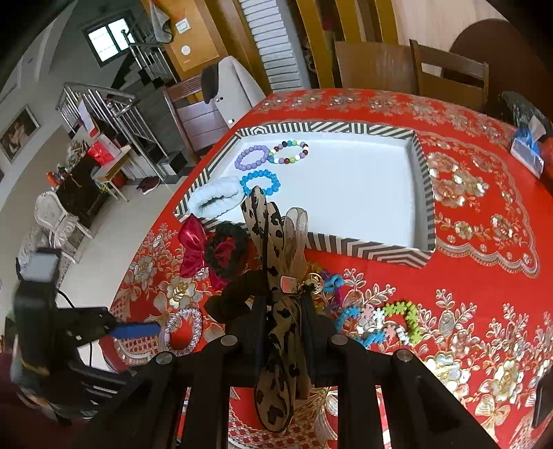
Input: Please estimate the real-world length of the white fluffy scrunchie, taking its longest visible dimension. (in cm) Return JSON.
Output: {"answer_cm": 7.9}
Input: Check which of the striped tray and the dark red satin bow is farther from the camera. Return JSON.
Output: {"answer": "dark red satin bow"}
Input: The white fluffy scrunchie — depth in cm? Return JSON.
Output: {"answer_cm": 28.1}
